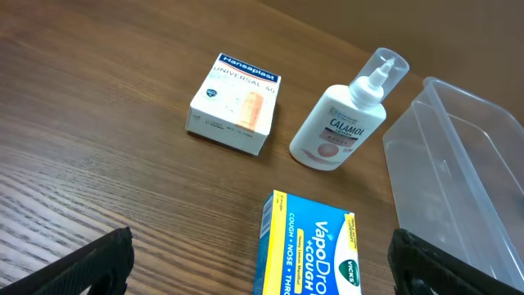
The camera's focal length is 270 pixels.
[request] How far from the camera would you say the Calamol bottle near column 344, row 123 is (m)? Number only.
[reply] 0.244
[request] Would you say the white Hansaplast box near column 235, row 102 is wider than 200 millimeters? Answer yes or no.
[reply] No
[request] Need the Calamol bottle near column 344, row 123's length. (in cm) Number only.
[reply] 14.0
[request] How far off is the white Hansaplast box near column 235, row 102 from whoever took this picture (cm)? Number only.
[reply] 26.9
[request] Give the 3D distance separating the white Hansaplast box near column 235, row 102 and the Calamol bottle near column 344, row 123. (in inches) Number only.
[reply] 4.3
